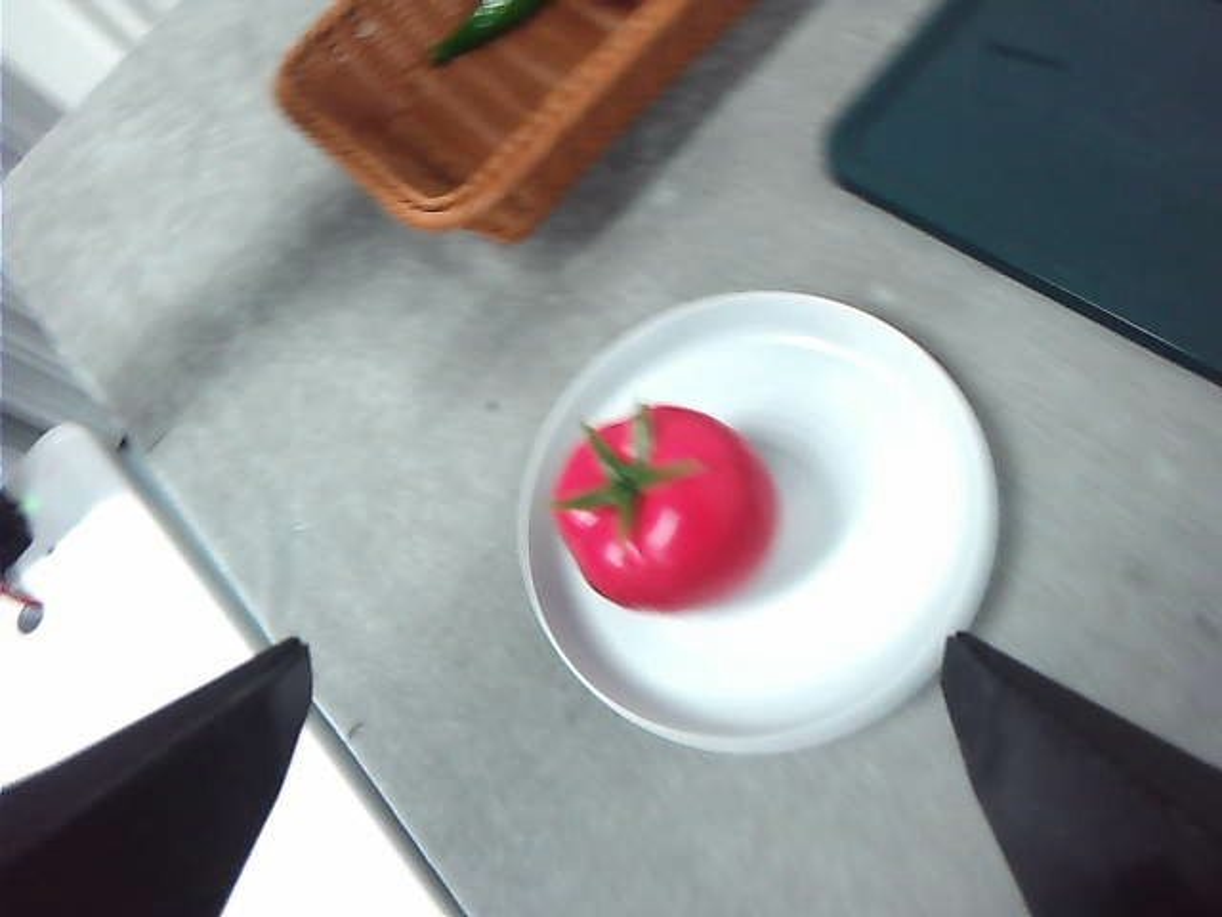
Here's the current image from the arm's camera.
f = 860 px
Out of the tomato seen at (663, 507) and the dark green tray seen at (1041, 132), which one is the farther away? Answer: The dark green tray.
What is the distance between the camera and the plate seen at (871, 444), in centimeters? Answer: 34.1 centimeters.
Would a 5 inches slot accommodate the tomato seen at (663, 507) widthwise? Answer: Yep.
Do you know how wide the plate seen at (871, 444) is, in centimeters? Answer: 18.6 centimeters.
